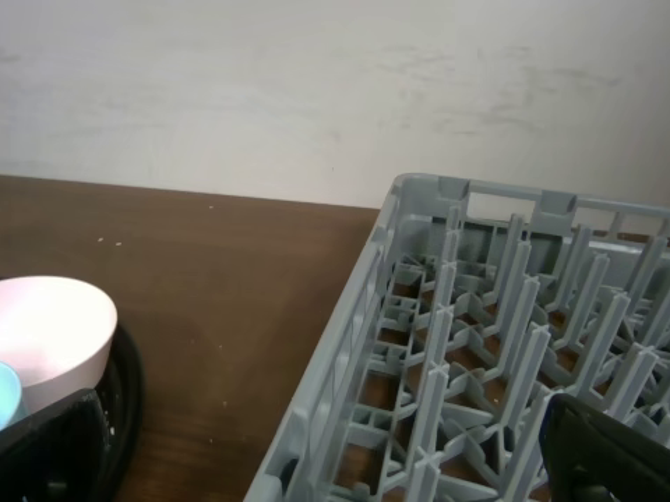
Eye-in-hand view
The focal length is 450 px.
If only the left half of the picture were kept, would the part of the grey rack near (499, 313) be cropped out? Yes.
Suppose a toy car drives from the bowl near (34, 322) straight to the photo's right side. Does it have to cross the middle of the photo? Yes.
